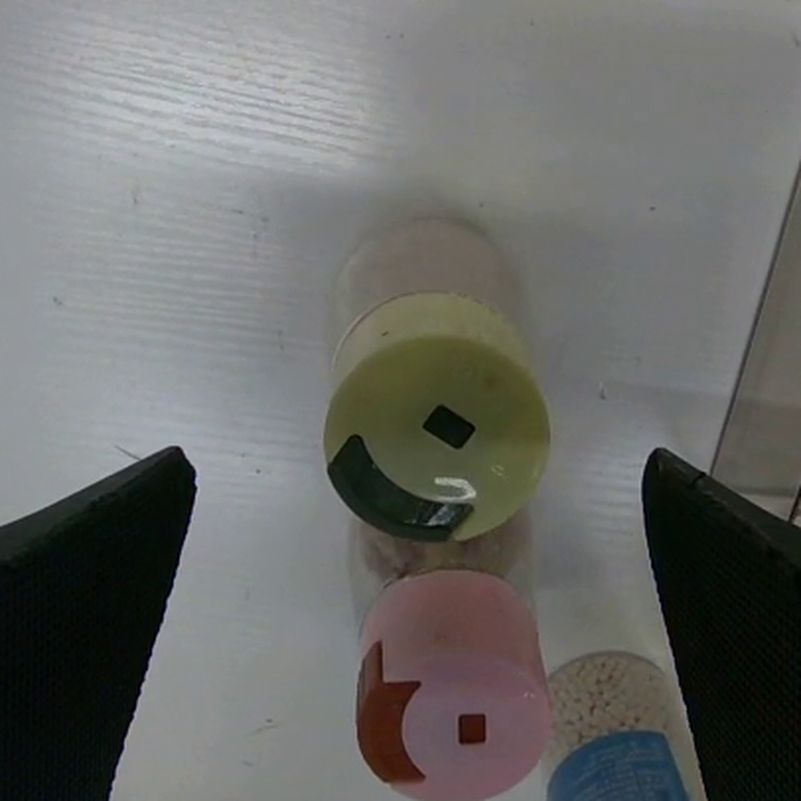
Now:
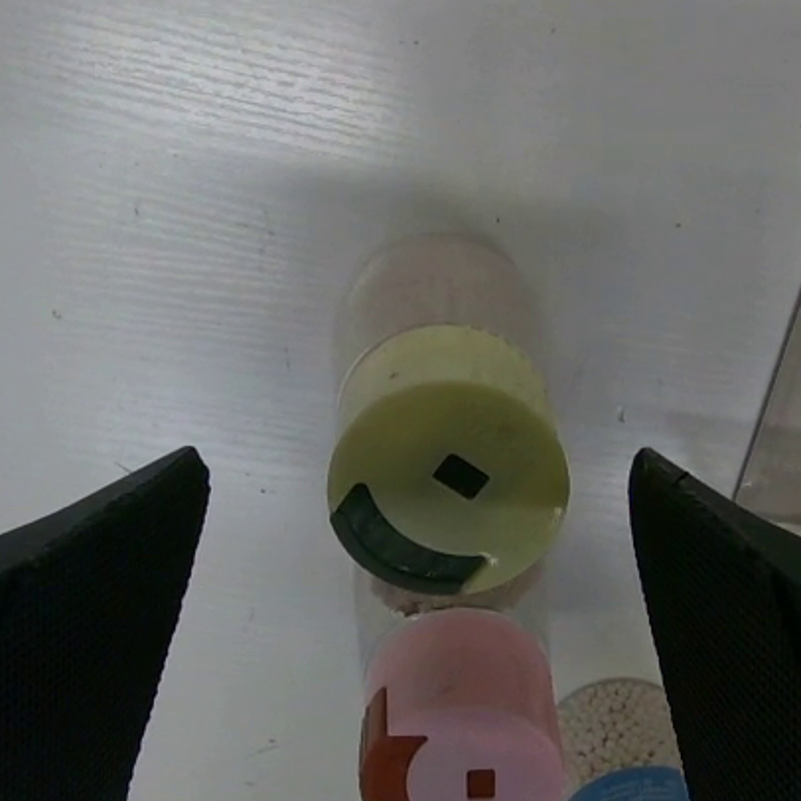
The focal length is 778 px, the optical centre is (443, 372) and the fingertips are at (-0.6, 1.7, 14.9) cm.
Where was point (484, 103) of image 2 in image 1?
[467, 94]
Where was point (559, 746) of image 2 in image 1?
[546, 697]
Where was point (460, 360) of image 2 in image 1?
[447, 319]
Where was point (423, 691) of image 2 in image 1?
[416, 640]
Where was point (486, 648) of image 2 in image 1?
[476, 602]
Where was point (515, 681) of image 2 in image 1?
[504, 632]
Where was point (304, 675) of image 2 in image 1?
[300, 651]
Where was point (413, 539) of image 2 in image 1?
[404, 488]
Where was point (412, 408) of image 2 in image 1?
[403, 361]
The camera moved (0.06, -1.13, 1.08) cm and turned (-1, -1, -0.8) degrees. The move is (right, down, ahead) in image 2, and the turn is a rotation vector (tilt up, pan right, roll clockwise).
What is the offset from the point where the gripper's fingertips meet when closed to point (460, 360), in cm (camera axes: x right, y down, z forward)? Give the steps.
Match in image 1: (447, 319)
Lens distortion: small
Without the rotation = (447, 319) rotated by (1, 1, 0.8) degrees = (461, 305)
Shift in y = 305 − 360 = -55 px
Pixels from centre = 305 − 372 = -67 px
Depth = (focal length × move down − pixels from centre × move ahead) / shift = (778 × (-1.13) − (-67) × 1.08) / (-55) = (-879.14 − (-72.36)) / (-55) = -806.78 / (-55) = 14.7 cm
Right of the camera = (x − centre x) × depth / focal length = (460 − 443) × 14.7 / 778 = 0.3 cm
Down from the camera = (y − centre y) × depth / focal length = (360 − 372) × 14.7 / 778 = -0.2 cm
From the fingertips = (right, down, depth) − fingertips = (0.3, -0.2, 14.7) − (-0.6, 1.7, 14.9) = (0.9, -1.9, -0.2) cm
Between the fingers? maybe
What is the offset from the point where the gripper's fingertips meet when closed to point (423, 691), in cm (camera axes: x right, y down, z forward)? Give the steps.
Match in image 1: (416, 640)
Lens distortion: small
Without the rotation = (416, 640) rotated by (1, 1, 0.8) degrees = (426, 624)
Shift in y = 624 − 691 = -67 px
Pixels from centre = 624 − 372 = 252 px
Depth = (focal length × move down − pixels from centre × move ahead) / shift = (778 × (-1.13) − 252 × 1.08) / (-67) = (-879.14 − 272.16) / (-67) = -1151.3 / (-67) = 17.2 cm
Right of the camera = (x − centre x) × depth / focal length = (423 − 443) × 17.2 / 778 = -0.4 cm
Down from the camera = (y − centre y) × depth / focal length = (691 − 372) × 17.2 / 778 = 7.1 cm
From the fingertips = (right, down, depth) − fingertips = (-0.4, 7.1, 17.2) − (-0.6, 1.7, 14.9) = (0.2, 5.4, 2.3) cm
Between the fingers? no
